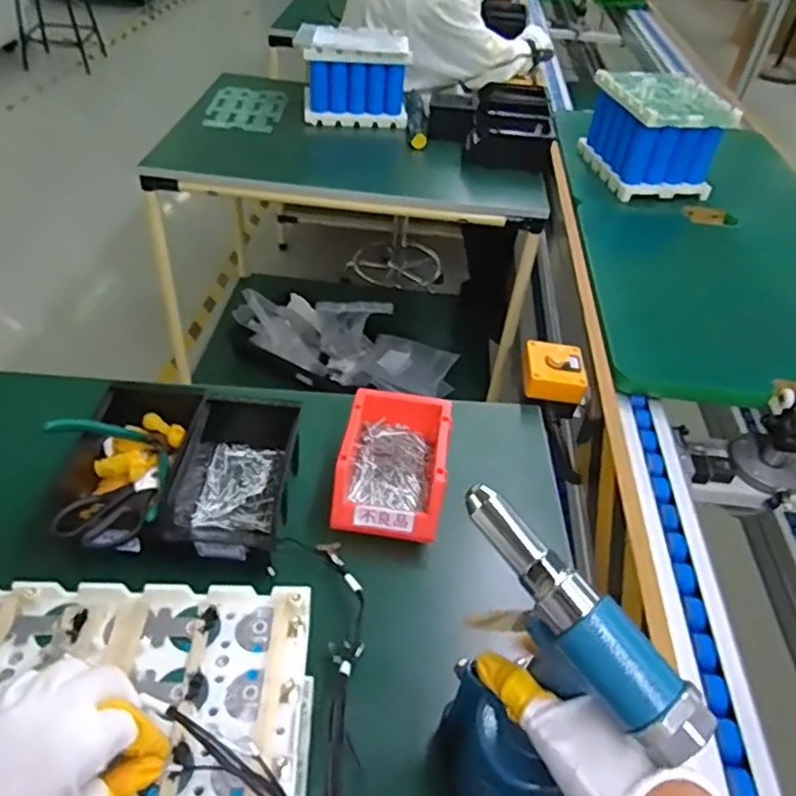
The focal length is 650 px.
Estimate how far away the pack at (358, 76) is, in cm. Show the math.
Edge pixels: (293, 43), (408, 43)
True size ≈ 26.8 cm
Apparent size = 408 − 293 = 115 px
Depth = focal length × true size / apparent size = 650 × 26.8 / 115 = 151.5 cm
